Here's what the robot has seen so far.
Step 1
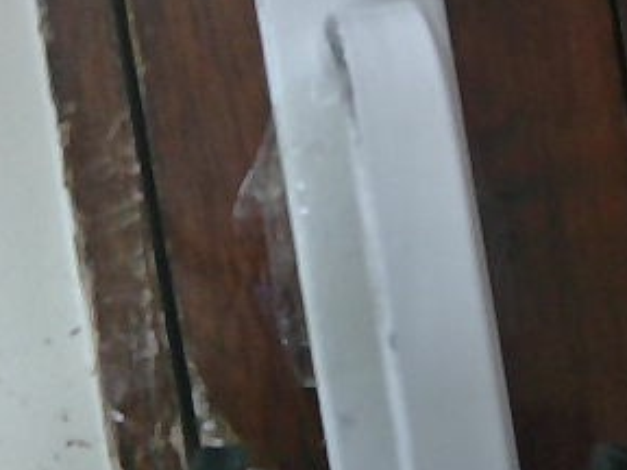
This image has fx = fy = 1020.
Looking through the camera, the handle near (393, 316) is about 12.9 cm away.
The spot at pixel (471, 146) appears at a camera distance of 16.6 cm.
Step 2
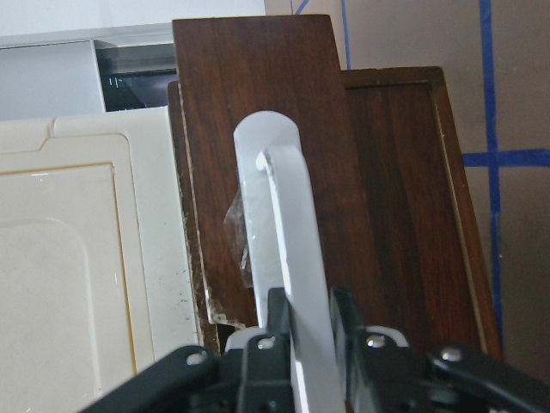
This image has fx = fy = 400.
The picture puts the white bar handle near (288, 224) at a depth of 14.9 cm.
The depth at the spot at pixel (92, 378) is 24.9 cm.
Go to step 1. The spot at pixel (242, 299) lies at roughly 16.4 cm from the camera.
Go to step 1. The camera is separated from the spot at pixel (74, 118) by 16.5 cm.
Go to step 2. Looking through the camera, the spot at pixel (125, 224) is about 26.4 cm away.
